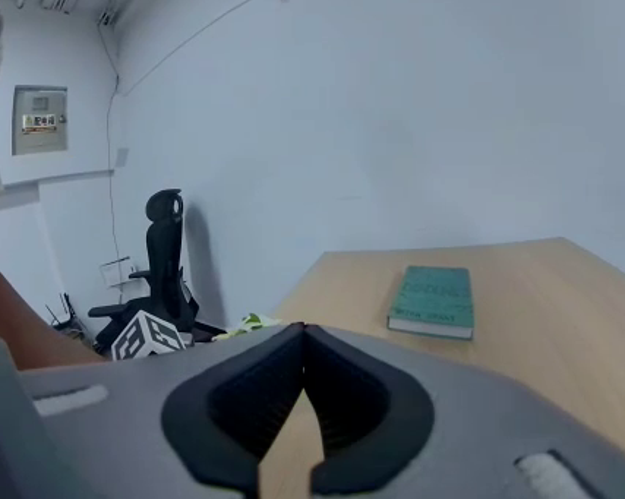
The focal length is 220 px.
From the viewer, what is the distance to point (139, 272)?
127.0 centimetres

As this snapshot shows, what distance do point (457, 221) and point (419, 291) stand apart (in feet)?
1.512

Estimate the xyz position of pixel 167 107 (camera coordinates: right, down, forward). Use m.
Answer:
(-0.939, -0.893, 1.091)

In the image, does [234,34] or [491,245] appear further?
[234,34]

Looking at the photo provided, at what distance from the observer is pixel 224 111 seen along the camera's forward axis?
962mm

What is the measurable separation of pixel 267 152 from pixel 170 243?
695mm

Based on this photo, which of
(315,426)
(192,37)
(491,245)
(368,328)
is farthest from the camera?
(192,37)

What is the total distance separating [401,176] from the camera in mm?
791

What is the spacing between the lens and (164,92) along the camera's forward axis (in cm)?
106.3

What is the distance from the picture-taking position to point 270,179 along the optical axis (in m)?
0.998

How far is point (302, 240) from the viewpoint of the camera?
41.11 inches

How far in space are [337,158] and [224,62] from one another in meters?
0.818

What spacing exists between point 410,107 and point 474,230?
1.740 ft

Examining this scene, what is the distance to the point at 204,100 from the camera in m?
0.982

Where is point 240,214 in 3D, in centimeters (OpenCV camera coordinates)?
(-38.1, -18.2, 112.9)

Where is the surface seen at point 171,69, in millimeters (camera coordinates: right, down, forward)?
(-902, -1126, 988)

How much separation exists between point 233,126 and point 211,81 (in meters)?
0.322

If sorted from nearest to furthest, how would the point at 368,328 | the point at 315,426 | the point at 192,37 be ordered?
the point at 315,426
the point at 368,328
the point at 192,37

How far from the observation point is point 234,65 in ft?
2.800

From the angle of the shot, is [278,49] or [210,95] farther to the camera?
[210,95]

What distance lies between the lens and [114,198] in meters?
1.427

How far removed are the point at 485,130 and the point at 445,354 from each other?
775mm

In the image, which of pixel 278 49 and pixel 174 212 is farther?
pixel 174 212
